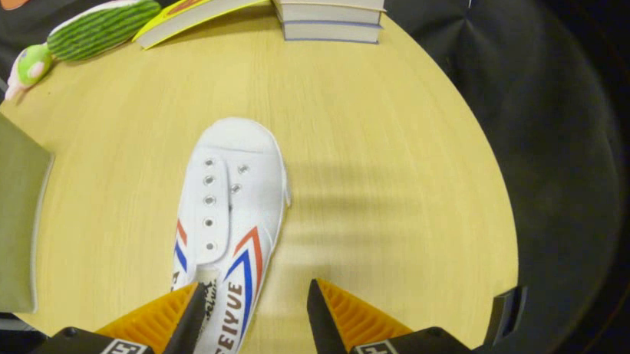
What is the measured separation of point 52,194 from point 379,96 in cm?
46.5

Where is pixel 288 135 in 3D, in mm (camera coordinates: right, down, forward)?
(-27, -50, 259)

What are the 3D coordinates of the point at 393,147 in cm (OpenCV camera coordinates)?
(8.5, -3.7, 26.1)

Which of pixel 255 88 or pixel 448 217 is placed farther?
pixel 255 88

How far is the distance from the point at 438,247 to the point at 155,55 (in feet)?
1.753

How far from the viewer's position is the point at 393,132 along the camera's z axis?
0.272m

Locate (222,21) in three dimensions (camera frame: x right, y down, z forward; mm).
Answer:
(-164, -380, 405)

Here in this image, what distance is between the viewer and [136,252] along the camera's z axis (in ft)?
0.604

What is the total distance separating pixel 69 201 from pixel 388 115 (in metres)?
0.413

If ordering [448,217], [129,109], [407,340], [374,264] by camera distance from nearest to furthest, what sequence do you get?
1. [407,340]
2. [374,264]
3. [448,217]
4. [129,109]

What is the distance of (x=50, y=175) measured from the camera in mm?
209

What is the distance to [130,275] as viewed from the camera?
0.172 metres

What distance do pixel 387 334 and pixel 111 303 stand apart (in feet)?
0.806

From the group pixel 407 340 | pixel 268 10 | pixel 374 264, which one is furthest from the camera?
pixel 268 10

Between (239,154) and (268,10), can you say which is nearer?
(239,154)

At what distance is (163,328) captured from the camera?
7.4 cm

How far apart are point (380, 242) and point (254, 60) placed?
1.050 feet

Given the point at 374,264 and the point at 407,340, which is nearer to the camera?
the point at 407,340

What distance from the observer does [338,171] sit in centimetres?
24.1

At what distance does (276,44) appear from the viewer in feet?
1.155

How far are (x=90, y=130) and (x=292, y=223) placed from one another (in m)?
0.328

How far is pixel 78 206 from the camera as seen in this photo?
198 millimetres

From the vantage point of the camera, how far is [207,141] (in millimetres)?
193
